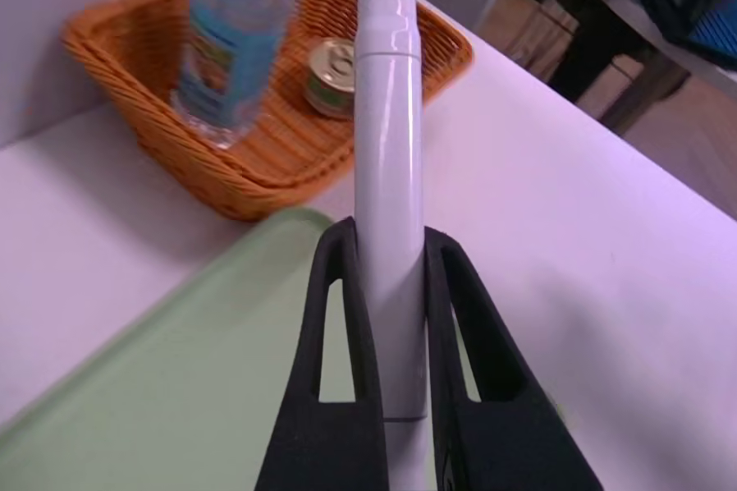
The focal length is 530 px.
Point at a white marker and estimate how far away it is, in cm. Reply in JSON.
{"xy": [388, 163], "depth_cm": 12.5}
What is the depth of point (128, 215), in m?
0.369
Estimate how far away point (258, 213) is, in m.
0.375
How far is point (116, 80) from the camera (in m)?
0.317
